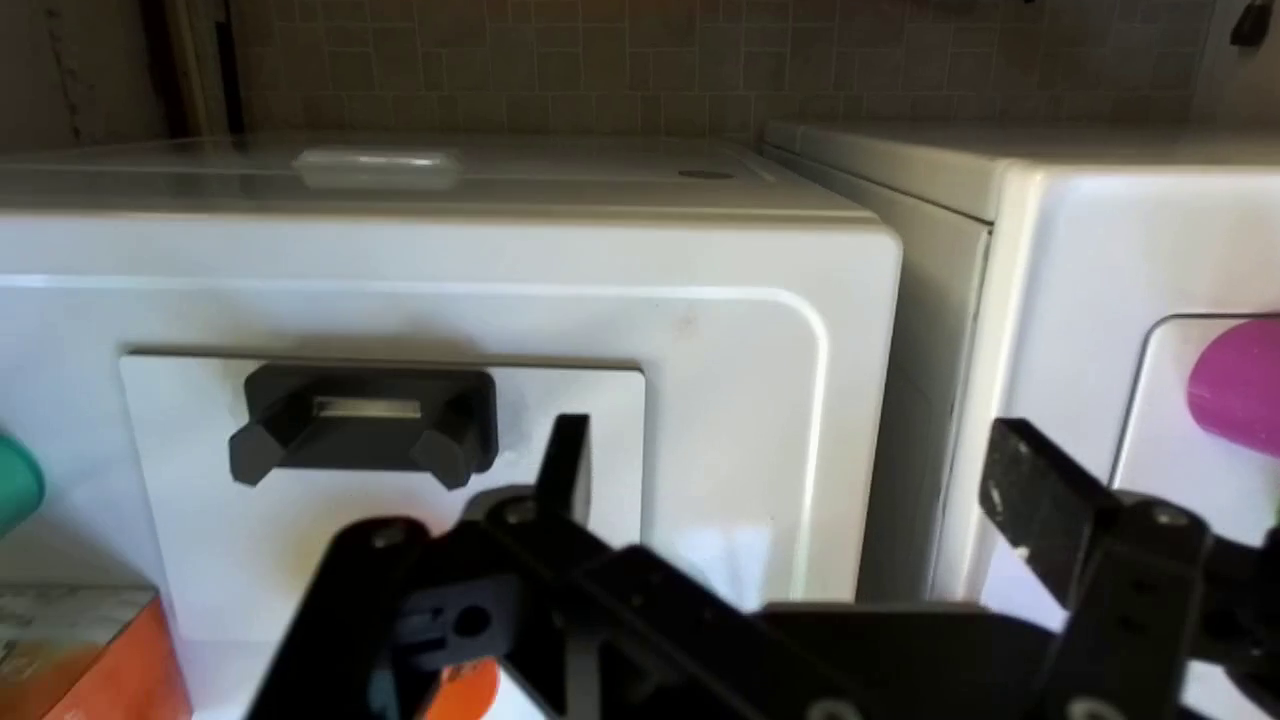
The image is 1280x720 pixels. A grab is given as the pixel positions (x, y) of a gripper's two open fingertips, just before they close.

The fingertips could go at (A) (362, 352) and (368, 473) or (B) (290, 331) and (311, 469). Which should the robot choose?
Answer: A

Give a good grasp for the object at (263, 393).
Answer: [[375, 347], [386, 477]]

